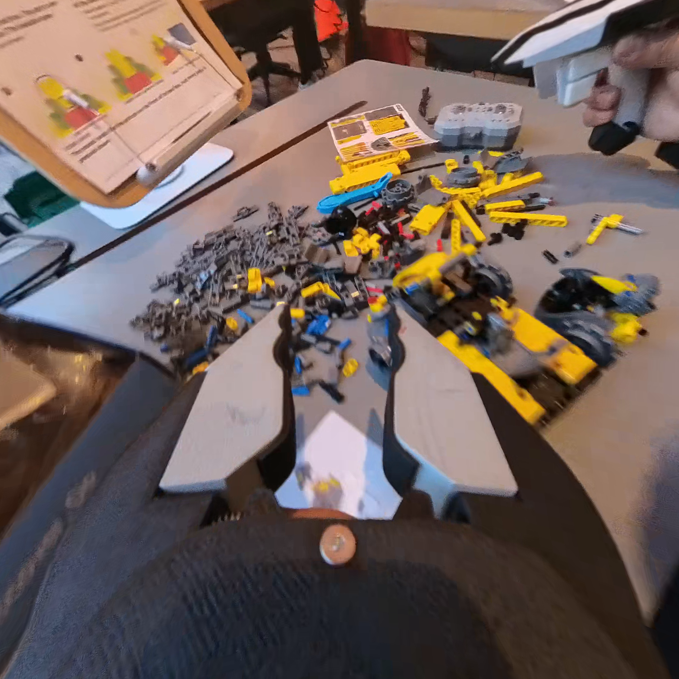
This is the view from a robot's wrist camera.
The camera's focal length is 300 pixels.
Q: Looking at this photo, what's the depth of the yellow-and-black vehicle near 486,327?
A: Approximately 191 millimeters.
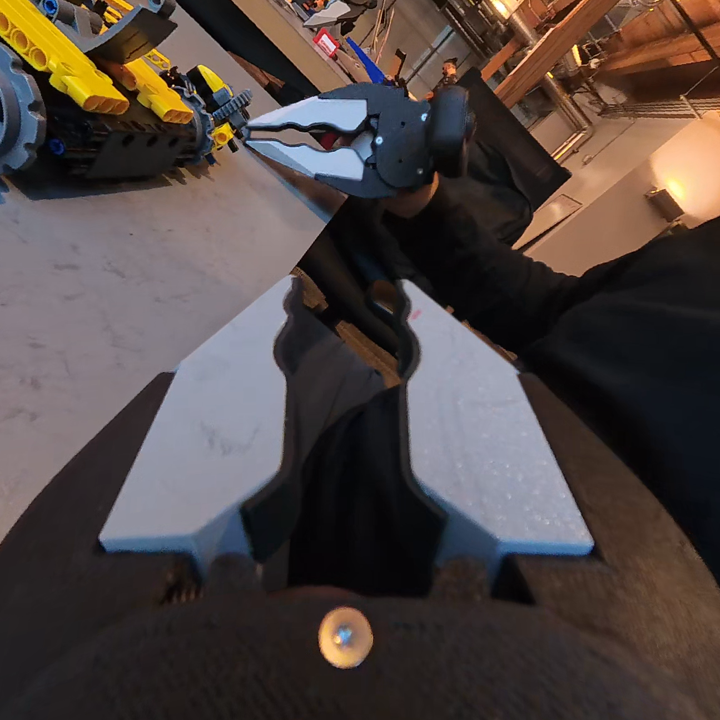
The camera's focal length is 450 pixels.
Q: Looking at this photo, what's the depth of the half-built yellow brick vehicle near 6,22?
A: Approximately 141 millimeters.
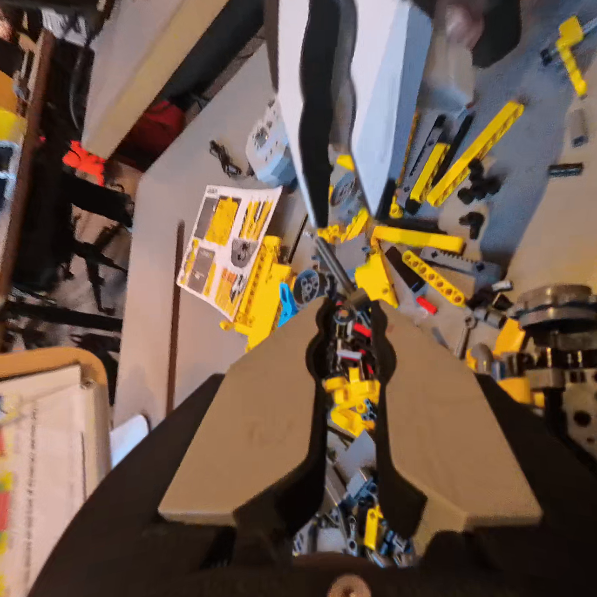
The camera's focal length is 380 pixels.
Q: Looking at this photo, what's the depth of the thin grey axle near 332,265?
A: Approximately 170 millimeters.
